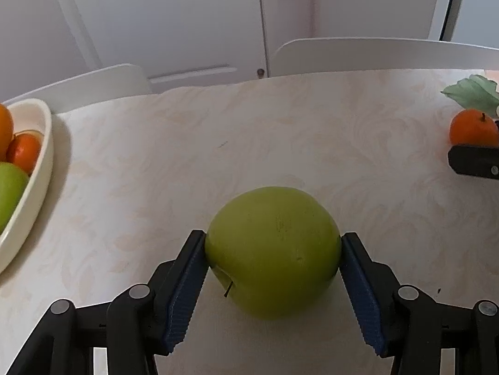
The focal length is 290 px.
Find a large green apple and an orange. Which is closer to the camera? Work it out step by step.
Large green apple: pixel (272, 244), depth ~ 9.1 cm
Orange: pixel (470, 126), depth ~ 15.0 cm
Depths: 9.1 < 15.0
Answer: large green apple
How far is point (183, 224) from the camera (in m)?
0.15
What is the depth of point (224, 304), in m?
0.12
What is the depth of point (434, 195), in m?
0.15
